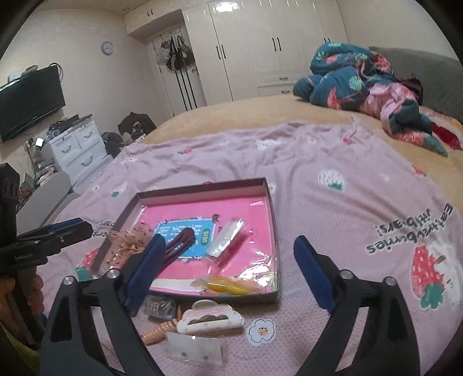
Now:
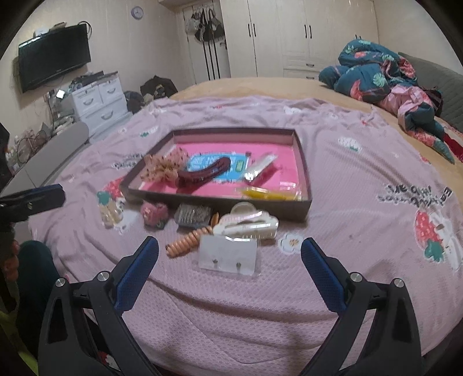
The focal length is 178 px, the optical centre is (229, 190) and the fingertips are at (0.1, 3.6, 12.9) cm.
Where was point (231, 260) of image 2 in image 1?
[197, 353]
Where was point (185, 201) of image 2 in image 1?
[149, 293]
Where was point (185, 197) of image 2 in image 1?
[148, 291]
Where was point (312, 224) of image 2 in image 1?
[286, 304]
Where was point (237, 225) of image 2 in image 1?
[199, 322]
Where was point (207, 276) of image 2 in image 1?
[179, 363]
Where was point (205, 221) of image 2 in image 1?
[170, 313]
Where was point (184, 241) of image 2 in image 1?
[154, 333]
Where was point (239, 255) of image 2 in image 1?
[205, 349]
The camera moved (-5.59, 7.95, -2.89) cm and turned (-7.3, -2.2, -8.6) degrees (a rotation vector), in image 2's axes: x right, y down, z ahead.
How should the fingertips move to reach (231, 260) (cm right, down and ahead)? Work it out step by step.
In image 1: (197, 353)
Lens distortion: too large to triangulate
Estimated depth ≈ 18.2 cm
Right of the camera ≈ 0.1 cm
Down from the camera ≈ 7.6 cm
From the fingertips = (right, down, depth) − fingertips = (0.1, 7.6, 18.2) − (0.1, 3.6, 12.9) = (0.0, 4.0, 5.3) cm
Would the fingertips close on that exact spot? no
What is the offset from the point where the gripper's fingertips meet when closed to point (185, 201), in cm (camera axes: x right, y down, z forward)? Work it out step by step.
In image 1: (149, 293)
Lens distortion: too large to triangulate
Estimated depth ≈ 23.7 cm
Right of the camera ≈ -6.1 cm
Down from the camera ≈ 1.5 cm
From the fingertips = (right, down, depth) − fingertips = (-6.1, 1.5, 23.7) − (0.1, 3.6, 12.9) = (-6.2, -2.1, 10.8) cm
Would the fingertips close on that exact spot? no
